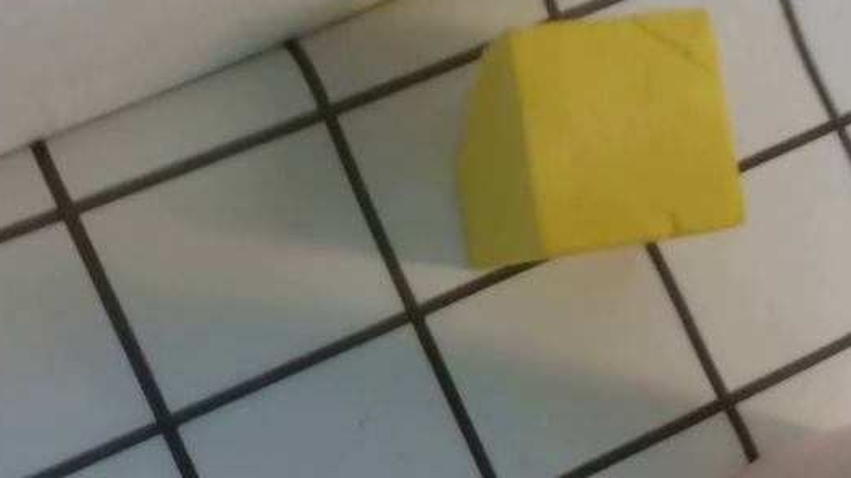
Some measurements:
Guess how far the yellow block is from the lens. Depth: 18.3 cm.
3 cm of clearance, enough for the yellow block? no
